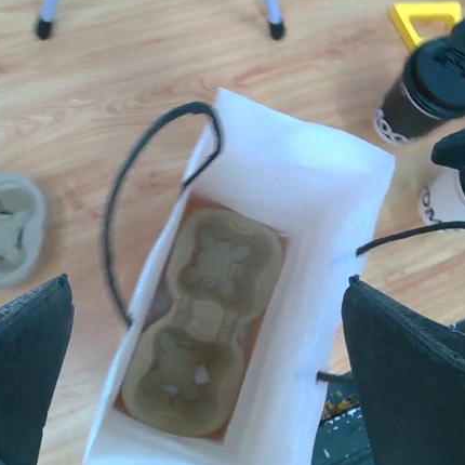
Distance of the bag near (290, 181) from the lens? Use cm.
The camera is 34.6 centimetres from the bag.
